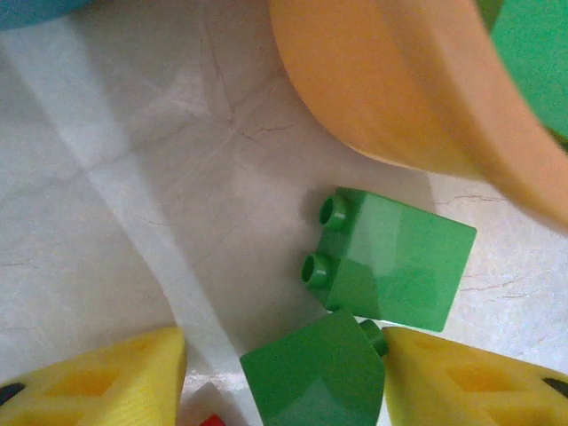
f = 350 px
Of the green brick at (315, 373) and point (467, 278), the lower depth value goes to the green brick at (315, 373).
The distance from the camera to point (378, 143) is 6 centimeters.
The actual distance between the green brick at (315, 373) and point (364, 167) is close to 6 centimeters.
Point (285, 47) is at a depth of 8 centimeters.
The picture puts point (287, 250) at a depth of 10 centimeters.
